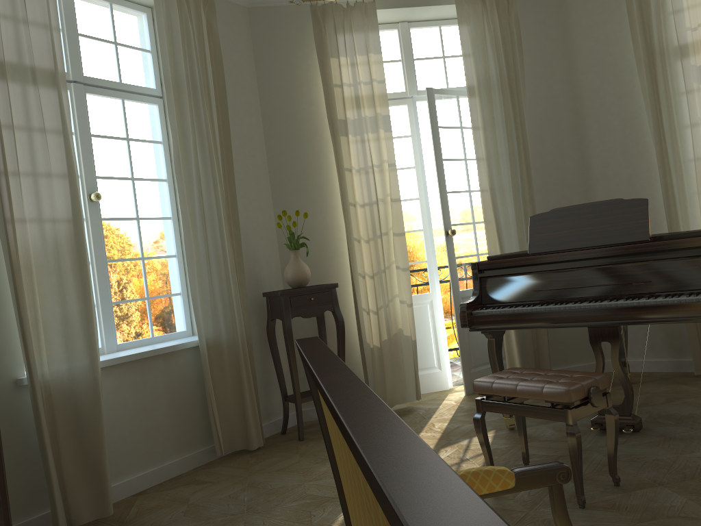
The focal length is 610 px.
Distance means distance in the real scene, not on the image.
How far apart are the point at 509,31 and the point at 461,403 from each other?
3170 mm

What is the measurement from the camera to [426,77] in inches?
221

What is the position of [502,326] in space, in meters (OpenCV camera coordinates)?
(0.94, 0.39, 3.75)

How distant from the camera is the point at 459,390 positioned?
5495mm

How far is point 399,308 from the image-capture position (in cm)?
514

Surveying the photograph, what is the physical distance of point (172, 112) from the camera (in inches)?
162

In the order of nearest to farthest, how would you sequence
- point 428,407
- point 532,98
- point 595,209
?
point 595,209, point 428,407, point 532,98

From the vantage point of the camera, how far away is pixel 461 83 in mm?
5660

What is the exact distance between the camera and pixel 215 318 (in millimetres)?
4262

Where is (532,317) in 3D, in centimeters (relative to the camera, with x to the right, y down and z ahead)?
(109, 33, 363)

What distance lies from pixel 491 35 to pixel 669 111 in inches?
61.8

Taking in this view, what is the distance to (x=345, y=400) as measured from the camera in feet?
2.23

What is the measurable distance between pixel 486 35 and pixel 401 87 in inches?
33.8

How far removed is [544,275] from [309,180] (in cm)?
219

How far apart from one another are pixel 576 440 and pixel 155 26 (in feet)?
13.5

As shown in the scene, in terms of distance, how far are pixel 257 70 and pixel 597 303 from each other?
10.8ft

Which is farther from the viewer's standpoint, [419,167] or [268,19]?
[419,167]

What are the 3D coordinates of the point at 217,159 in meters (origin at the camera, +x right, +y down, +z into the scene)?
(-0.96, -0.75, 4.39)

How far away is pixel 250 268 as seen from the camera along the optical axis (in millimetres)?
4787

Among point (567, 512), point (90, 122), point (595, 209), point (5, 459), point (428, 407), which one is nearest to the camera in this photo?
point (567, 512)

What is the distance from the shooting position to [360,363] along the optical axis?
5.14m

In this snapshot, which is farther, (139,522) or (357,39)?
(357,39)

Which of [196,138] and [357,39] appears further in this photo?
[357,39]
